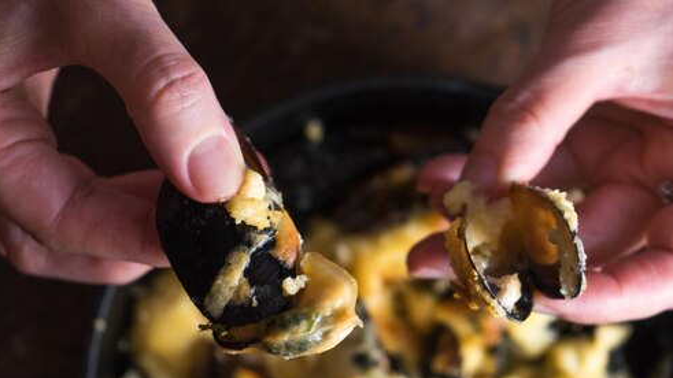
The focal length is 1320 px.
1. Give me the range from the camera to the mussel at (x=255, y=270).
Somewhere near 303 mm.
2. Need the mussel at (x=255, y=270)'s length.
Around 54 mm long.
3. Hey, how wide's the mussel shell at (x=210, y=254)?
29 mm
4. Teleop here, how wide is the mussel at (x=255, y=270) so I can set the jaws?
Around 31 mm, I'd say.
